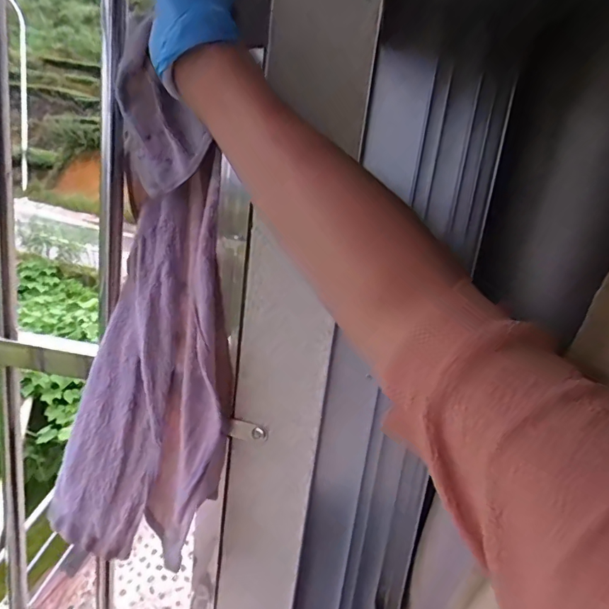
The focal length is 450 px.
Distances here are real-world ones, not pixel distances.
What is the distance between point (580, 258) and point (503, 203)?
0.228 ft

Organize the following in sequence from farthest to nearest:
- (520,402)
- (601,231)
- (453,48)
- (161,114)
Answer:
(161,114) → (453,48) → (601,231) → (520,402)

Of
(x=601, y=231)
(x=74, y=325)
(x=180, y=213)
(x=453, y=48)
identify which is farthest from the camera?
(x=74, y=325)

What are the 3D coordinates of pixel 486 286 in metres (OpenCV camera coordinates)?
(0.158, -0.015, 0.391)

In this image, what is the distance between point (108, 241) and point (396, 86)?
304 mm

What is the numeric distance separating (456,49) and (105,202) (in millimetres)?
340

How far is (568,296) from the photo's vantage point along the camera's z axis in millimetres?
331

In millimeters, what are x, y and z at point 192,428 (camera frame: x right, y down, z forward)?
(-109, 121, 443)

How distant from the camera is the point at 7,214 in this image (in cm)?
46.9

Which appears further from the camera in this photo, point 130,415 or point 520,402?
point 130,415

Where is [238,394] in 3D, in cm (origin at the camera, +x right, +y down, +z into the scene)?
(-6.7, 9.3, 46.3)

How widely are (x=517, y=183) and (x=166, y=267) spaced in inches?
12.66

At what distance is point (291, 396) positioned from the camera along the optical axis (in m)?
0.442

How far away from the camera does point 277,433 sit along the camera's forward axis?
17.93 inches

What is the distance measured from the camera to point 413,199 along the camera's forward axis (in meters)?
0.379

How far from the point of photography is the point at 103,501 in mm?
458

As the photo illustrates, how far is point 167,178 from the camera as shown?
428mm

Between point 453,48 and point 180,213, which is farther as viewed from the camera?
point 180,213

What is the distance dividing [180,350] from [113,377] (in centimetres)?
7.3

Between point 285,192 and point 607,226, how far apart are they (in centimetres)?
20.1

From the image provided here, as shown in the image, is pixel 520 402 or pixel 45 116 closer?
pixel 520 402

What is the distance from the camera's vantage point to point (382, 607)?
452 mm

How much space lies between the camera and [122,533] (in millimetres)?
458
